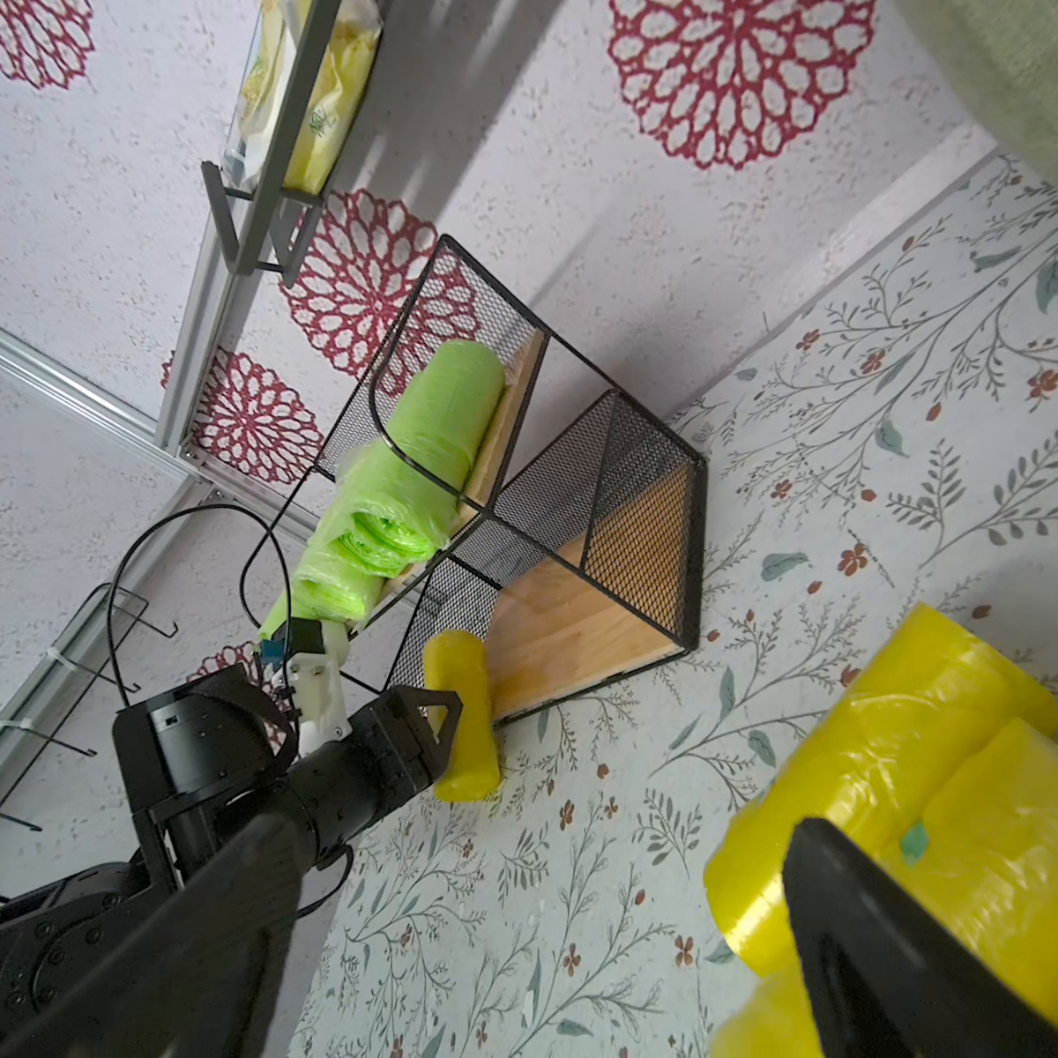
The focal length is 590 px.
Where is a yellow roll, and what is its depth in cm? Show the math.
Pixel: (937, 692)
Endpoints: (710, 906), (1002, 655)
Span in pixels = √((1002 - 710)² + (906 - 655)²) = 385 px
Physical span ≈ 13.3 cm
Distance = focal length × physical span / span in pixels = 590 × 13.3 / 385 = 20.4 cm
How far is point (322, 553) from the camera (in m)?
0.399
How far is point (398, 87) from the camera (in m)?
0.466
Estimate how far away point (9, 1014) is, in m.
0.248
